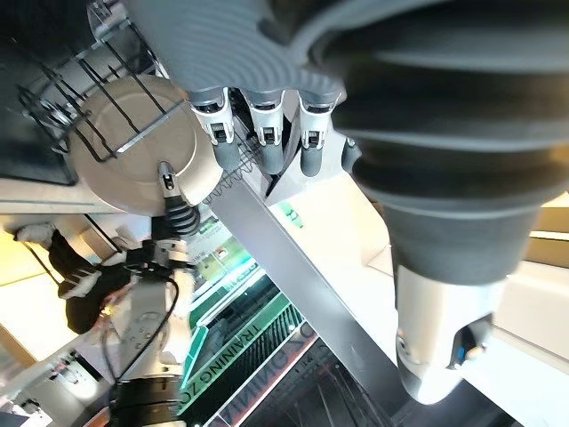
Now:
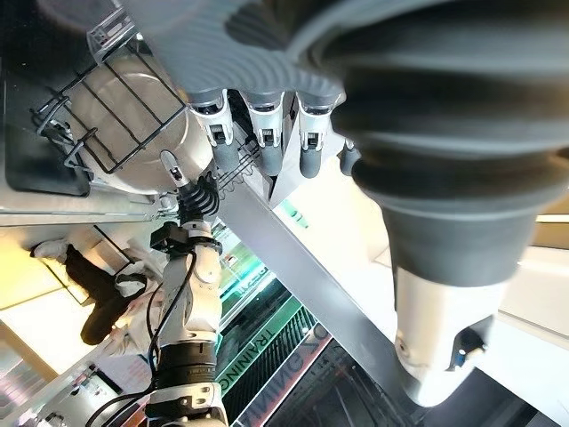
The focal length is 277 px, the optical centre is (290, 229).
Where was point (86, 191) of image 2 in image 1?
[74, 180]
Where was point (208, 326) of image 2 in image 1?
moved
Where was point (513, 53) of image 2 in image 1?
on the gripper
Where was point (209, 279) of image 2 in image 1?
moved
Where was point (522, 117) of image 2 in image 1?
on the gripper
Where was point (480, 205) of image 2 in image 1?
on the gripper
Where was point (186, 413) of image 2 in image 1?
out of view
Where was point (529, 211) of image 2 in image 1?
on the gripper
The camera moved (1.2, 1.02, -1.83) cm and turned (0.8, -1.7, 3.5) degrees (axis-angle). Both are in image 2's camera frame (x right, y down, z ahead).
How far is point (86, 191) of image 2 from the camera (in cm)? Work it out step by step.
Same point in image 1: (74, 180)
Lens distortion: small
Without the rotation = (74, 180) rotated by (-0.8, 1.7, -3.5) degrees = (85, 198)
Parallax in y = 198 − 191 = 7 px, too small to triangulate
Estimated depth ≈ 37.8 cm
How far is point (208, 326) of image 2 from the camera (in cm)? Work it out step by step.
Same point in image 1: it moved, so can't triangulate
Estimated depth ≈ 32.1 cm
